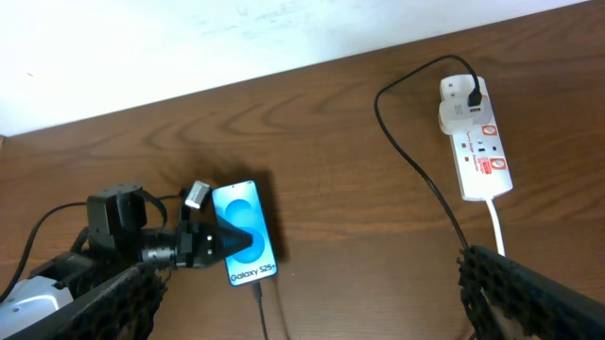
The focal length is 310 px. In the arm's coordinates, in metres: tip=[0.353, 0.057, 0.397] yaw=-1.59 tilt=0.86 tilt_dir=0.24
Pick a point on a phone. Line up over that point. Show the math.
Phone: at (250, 263)
Spot straight below the gripper: (379, 294)
Offset right in the picture ≈ -0.185 m
Offset up in the picture ≈ 0.042 m
Picture right, in the arm's axes = (cos(yaw), sin(yaw)) = (cos(-1.59), sin(-1.59)) = (-0.019, -1.000)
Picture up, in the arm's axes = (-sin(yaw), cos(yaw)) = (1.000, -0.019)
Move = offset right × picture right + offset up × picture up = -0.185 × (-0.019, -1.000) + 0.042 × (1.000, -0.019) = (0.046, 0.184) m
New position = tip + move = (0.353, 0.057) + (0.046, 0.184) = (0.399, 0.241) m
Length of the move = √(0.046² + 0.184²) = 0.190 m
Lined up to begin with (within 0.02 m)? 0.190 ≥ 0.02, so no
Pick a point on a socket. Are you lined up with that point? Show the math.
Socket: at (479, 159)
Spot straight below the gripper: (379, 294)
Offset right in the picture ≈ 0.163 m
Offset up in the picture ≈ 0.183 m
Picture right, in the arm's axes = (cos(yaw), sin(yaw)) = (cos(-1.59), sin(-1.59)) = (-0.019, -1.000)
Picture up, in the arm's axes = (-sin(yaw), cos(yaw)) = (1.000, -0.019)
Move = offset right × picture right + offset up × picture up = 0.163 × (-0.019, -1.000) + 0.183 × (1.000, -0.019) = (0.180, -0.166) m
New position = tip + move = (0.353, 0.057) + (0.180, -0.166) = (0.533, -0.109) m
Length of the move = √(0.180² + (-0.166)²) = 0.245 m
Lined up (within 0.02 m)? 0.245 ≥ 0.02, so no
